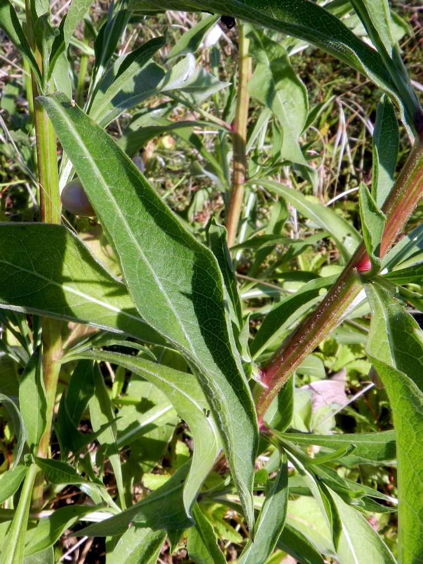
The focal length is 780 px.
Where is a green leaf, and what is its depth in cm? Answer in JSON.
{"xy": [168, 280], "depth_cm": 21.8}
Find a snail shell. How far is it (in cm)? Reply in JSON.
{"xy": [76, 199], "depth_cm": 27.0}
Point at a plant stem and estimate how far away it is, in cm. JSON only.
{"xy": [239, 139], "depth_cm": 40.6}
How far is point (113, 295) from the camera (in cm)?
26.2
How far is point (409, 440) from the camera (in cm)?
21.2
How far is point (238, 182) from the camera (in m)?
0.410
